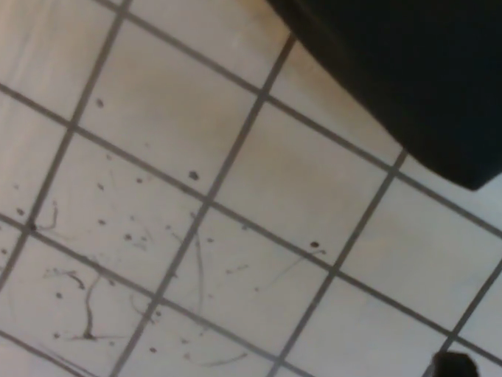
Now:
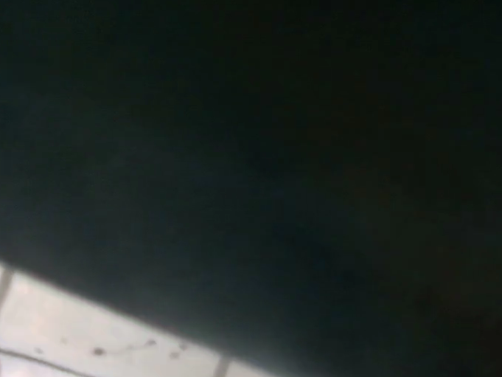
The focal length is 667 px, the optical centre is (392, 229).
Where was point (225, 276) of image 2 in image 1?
[263, 366]
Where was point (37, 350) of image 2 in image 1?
out of view
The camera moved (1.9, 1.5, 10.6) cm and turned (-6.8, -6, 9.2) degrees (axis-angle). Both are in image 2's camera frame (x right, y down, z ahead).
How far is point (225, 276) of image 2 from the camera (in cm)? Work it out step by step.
Match in image 1: (263, 366)
Lens distortion: small
Corrected for the turn = (263, 366) rotated by (6.8, 6, -9.2) degrees = (352, 297)
Shift in x = 352 − 225 = 127 px
Pixels from centre = 352 − 392 = -40 px
Depth = (focal length × move right − pixels from centre × move ahead) / shift = (667 × 1.9 − (-40) × 10.6) / 127 = (1267.3 − (-424)) / 127 = 1691.3 / 127 = 13.3 cm
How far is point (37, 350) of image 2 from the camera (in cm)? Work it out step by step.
Match in image 1: out of view, so can't triangulate
Depth ≈ 14.5 cm
